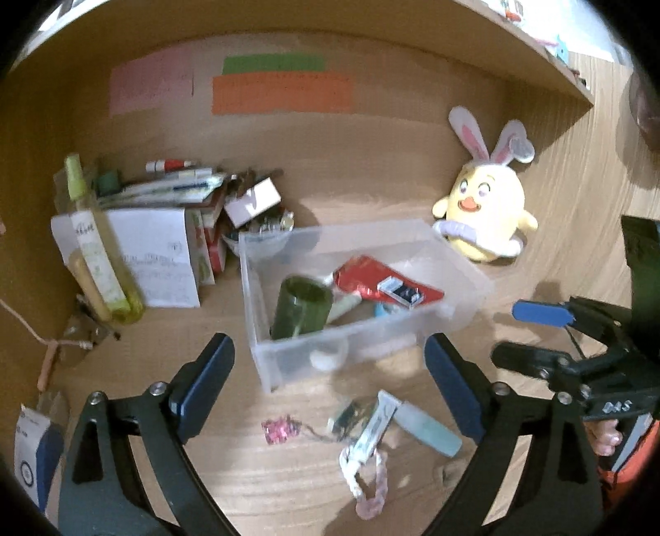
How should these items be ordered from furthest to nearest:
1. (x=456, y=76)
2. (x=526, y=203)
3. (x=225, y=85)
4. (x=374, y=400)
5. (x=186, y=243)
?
(x=526, y=203)
(x=456, y=76)
(x=225, y=85)
(x=186, y=243)
(x=374, y=400)

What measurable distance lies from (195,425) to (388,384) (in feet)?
0.67

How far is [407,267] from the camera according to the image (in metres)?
0.39

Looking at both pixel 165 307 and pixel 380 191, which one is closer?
pixel 165 307

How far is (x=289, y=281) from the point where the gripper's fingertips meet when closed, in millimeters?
74

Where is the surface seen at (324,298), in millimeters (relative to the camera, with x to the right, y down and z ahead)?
(-4, 24, 194)

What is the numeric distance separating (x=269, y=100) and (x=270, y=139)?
6.1cm

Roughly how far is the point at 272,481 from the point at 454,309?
0.769 feet

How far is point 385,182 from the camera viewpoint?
421 mm

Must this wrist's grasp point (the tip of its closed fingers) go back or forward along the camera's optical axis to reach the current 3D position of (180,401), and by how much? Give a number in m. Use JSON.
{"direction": "back", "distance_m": 0.069}

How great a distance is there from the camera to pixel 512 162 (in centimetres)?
36.5

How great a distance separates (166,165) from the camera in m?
0.30

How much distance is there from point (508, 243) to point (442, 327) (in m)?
0.20

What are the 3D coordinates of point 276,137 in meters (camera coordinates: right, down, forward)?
(-0.079, -0.193, 0.335)

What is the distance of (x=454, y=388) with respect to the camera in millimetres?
77

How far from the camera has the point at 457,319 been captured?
0.26 m

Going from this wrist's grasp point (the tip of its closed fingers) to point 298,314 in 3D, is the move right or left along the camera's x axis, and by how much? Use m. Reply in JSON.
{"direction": "left", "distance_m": 0.022}

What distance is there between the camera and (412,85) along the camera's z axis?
0.32 metres

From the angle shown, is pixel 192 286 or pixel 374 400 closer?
pixel 374 400

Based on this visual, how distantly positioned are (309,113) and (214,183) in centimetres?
17.7

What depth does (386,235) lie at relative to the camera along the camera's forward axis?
35.0 cm

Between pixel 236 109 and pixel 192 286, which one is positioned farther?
pixel 236 109

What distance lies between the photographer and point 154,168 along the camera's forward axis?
29.3 centimetres

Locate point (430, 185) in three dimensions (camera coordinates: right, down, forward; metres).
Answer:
(0.194, -0.157, 0.443)

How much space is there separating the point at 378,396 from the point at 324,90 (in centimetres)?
39.2

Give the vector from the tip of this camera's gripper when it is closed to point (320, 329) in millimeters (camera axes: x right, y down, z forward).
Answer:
(-7, 13, 63)

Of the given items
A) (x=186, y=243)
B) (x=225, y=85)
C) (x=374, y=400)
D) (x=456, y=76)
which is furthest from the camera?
(x=456, y=76)
